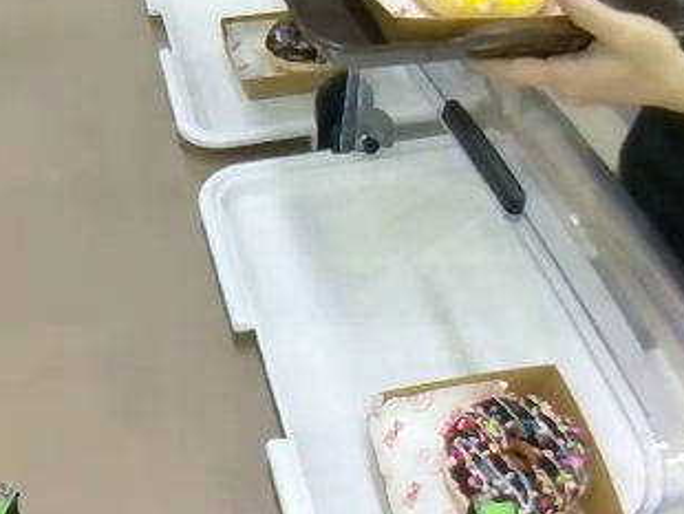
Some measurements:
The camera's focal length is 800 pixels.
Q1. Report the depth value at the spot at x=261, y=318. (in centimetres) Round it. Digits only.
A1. 60

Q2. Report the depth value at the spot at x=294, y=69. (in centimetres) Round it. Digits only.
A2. 82

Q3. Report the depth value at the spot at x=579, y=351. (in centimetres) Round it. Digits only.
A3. 60

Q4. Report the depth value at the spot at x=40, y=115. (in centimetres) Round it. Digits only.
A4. 79

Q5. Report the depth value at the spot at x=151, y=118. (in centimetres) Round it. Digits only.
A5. 78

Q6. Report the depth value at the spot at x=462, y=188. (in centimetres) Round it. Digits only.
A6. 72

